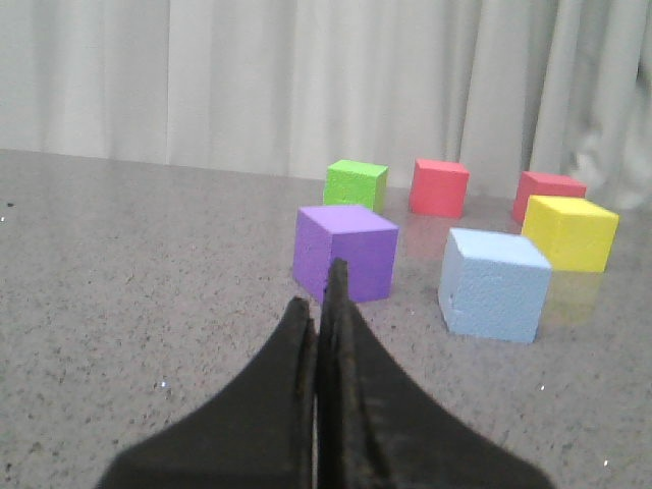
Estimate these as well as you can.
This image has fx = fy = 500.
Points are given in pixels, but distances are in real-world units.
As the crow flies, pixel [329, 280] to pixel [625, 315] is 15.5 inches.
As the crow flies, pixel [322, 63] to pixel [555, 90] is 13.3 inches.
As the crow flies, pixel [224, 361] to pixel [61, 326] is 4.3 inches.
